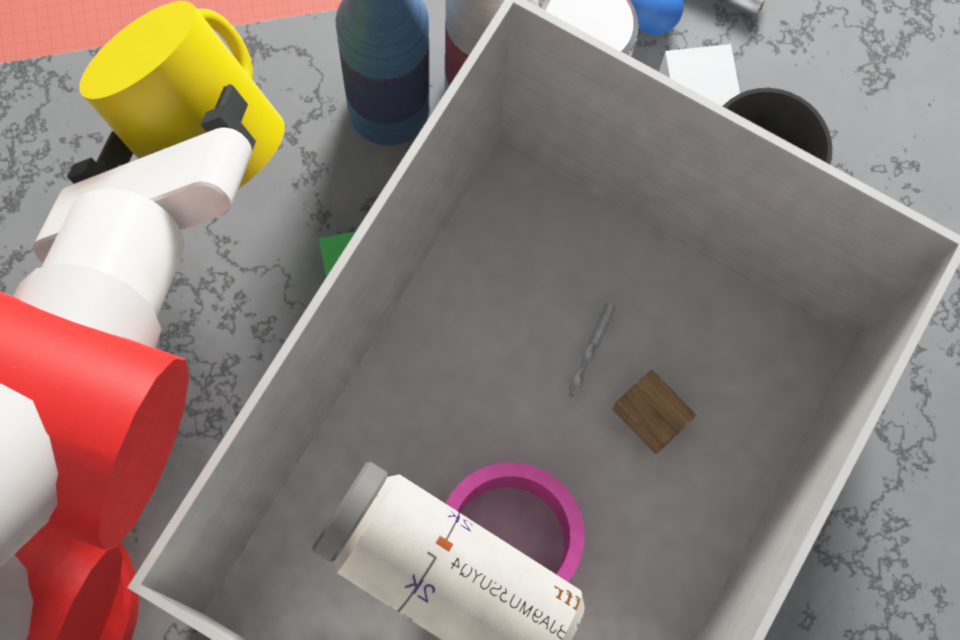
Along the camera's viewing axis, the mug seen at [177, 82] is 87.2 centimeters out.
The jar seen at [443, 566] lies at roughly 82.7 centimeters from the camera.
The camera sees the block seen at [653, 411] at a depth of 100.3 centimeters.
